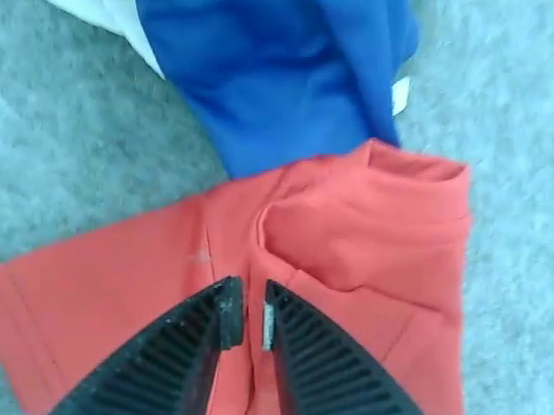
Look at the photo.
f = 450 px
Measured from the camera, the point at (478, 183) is 22.4 cm away.
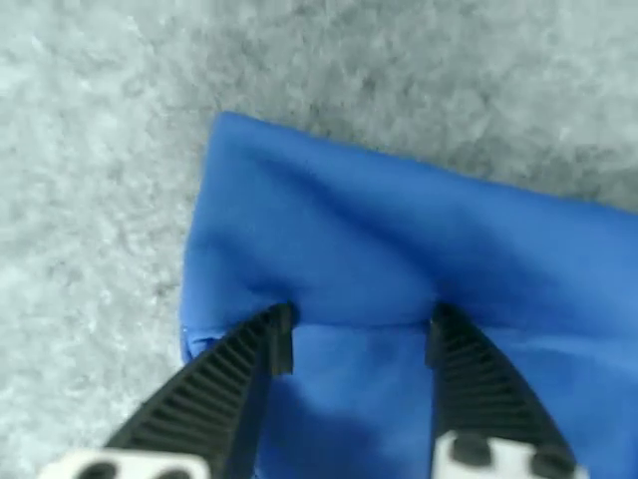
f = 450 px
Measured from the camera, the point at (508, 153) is 11.8 cm away.
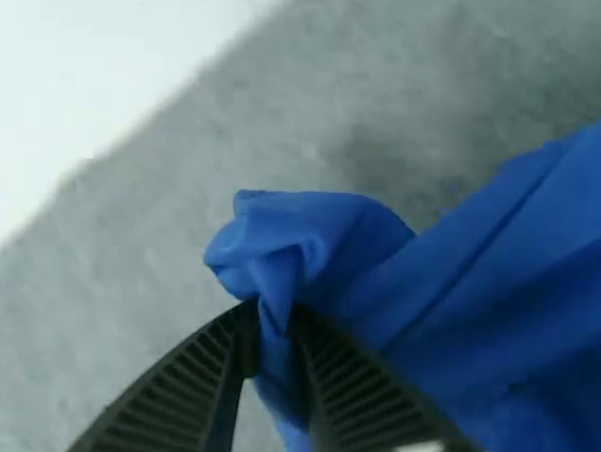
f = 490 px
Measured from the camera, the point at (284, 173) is 25.6 cm away.
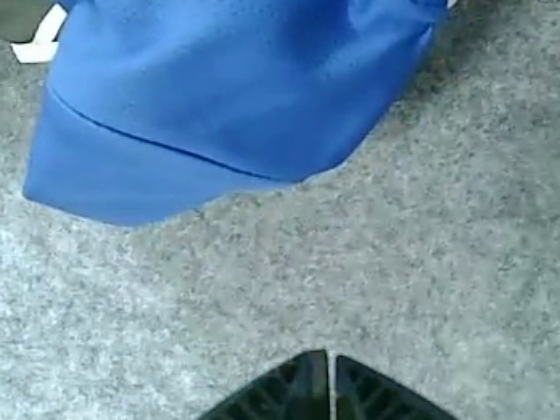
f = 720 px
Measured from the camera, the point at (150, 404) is 25.0 cm away.
